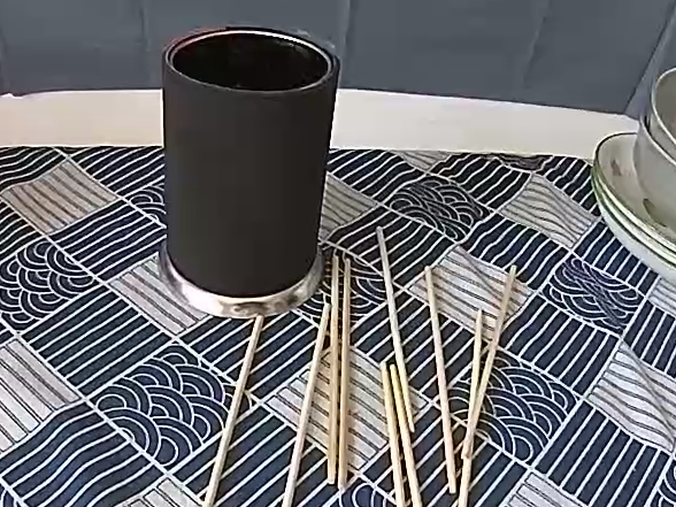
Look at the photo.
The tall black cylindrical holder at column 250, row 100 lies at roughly 37 cm from the camera.
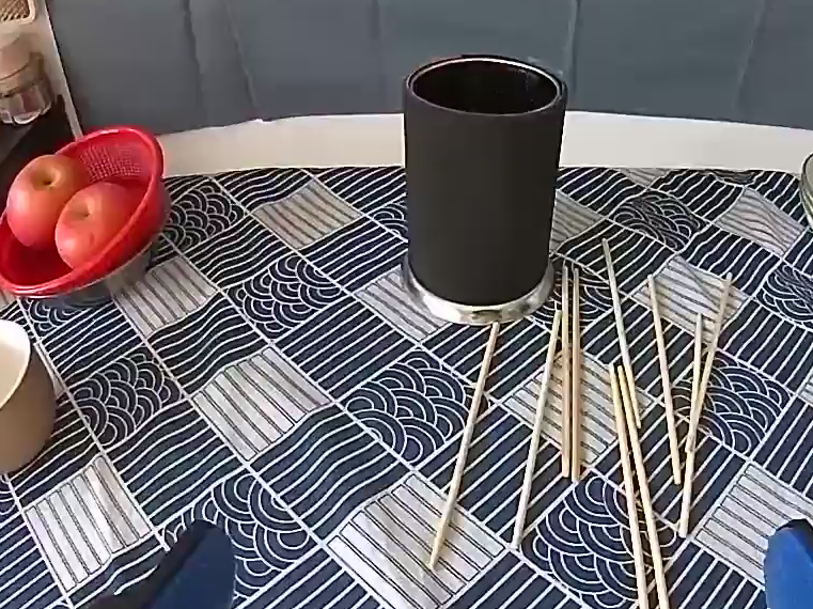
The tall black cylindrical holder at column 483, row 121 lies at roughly 37 cm from the camera.
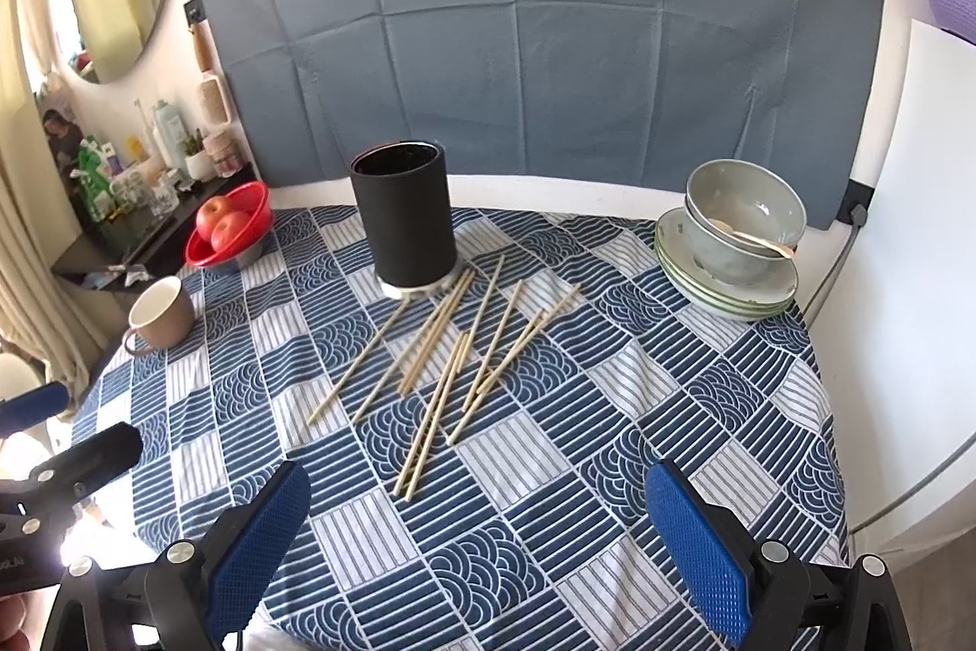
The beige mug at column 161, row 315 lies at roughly 44 cm from the camera.
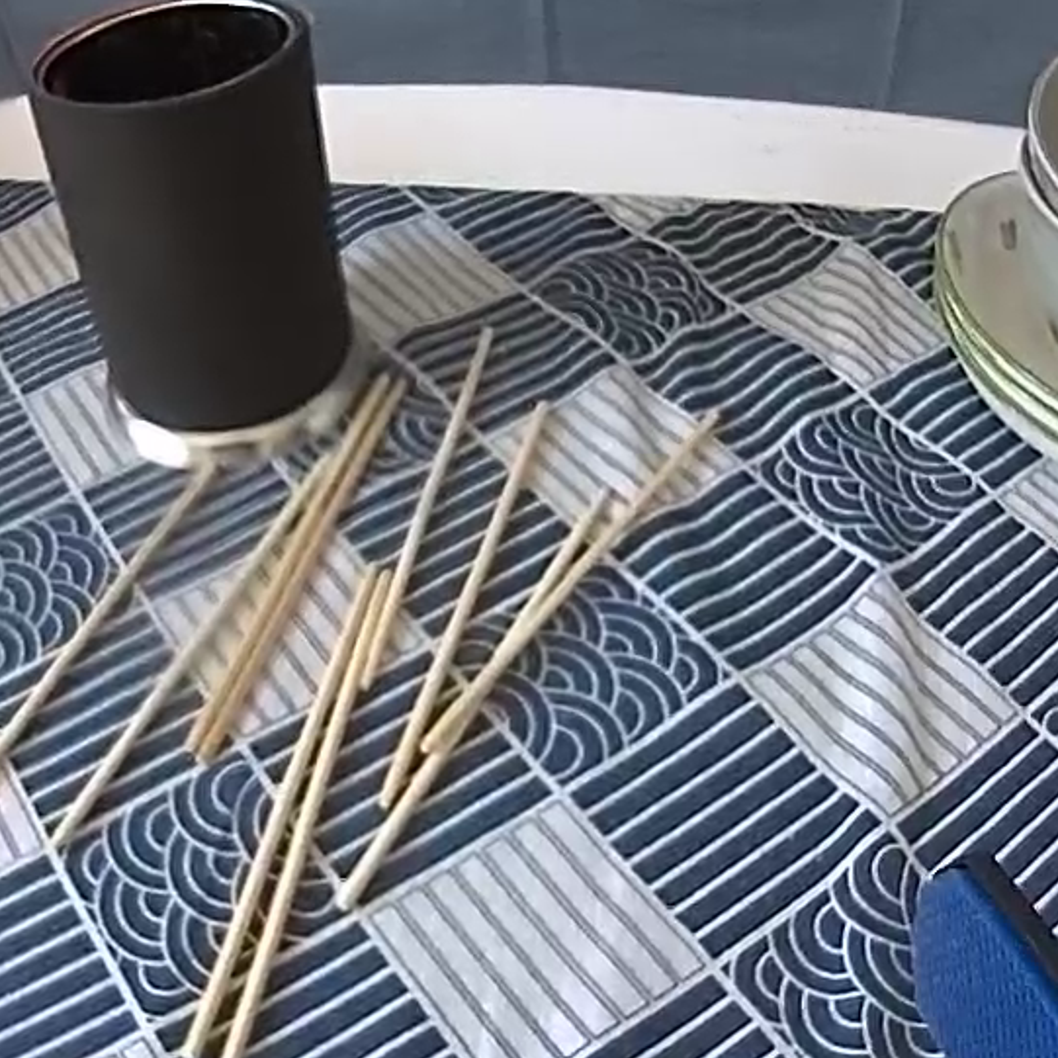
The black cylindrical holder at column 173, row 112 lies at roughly 39 cm from the camera.
